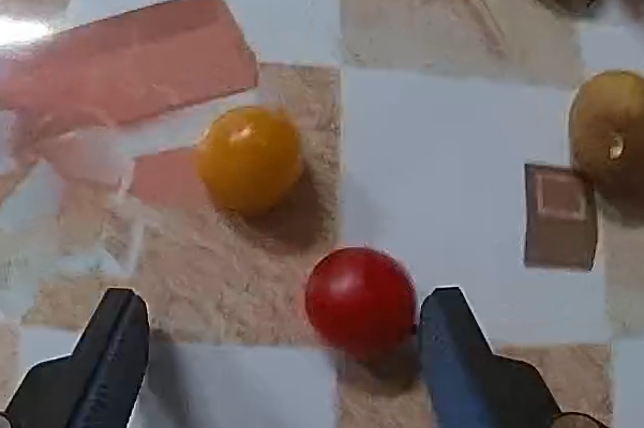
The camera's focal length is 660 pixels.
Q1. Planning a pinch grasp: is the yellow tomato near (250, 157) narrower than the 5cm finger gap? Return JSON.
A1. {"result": true}

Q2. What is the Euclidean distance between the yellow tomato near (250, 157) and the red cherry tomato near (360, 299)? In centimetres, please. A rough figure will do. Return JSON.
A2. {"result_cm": 3}

